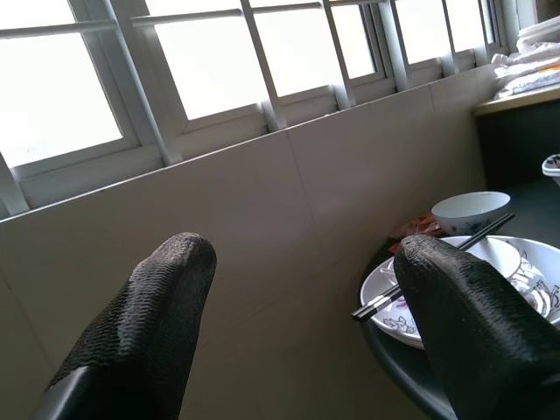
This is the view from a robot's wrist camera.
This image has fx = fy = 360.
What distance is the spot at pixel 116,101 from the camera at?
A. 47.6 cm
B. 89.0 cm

A

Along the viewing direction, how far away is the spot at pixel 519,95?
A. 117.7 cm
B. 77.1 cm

B

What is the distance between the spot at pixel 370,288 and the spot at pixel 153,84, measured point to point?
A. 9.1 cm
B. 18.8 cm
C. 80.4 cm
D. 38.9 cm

D

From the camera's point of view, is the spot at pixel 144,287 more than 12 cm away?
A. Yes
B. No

B

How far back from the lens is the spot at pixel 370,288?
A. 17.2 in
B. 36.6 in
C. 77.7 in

A

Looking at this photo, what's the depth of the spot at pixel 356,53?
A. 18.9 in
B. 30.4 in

B

